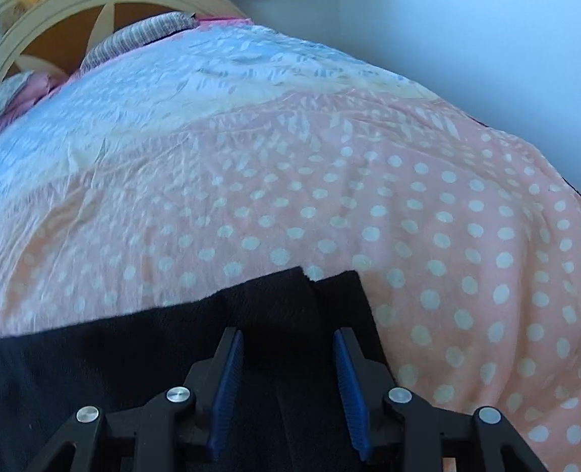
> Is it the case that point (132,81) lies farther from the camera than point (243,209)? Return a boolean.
True
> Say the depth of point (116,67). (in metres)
0.841
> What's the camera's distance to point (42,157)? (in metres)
0.392
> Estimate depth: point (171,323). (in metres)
0.127
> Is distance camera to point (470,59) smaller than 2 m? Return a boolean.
True
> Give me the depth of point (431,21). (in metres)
1.016
